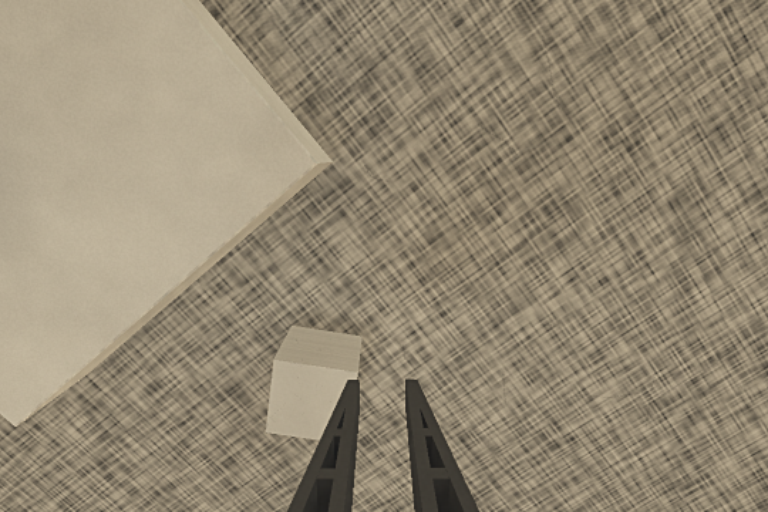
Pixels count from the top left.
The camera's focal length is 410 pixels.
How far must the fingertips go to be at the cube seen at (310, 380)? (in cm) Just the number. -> 4.9
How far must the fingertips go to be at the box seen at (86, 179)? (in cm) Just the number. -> 12.5
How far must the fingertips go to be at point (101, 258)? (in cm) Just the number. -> 11.3
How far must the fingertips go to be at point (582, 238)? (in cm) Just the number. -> 12.3
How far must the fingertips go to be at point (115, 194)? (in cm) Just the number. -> 11.5
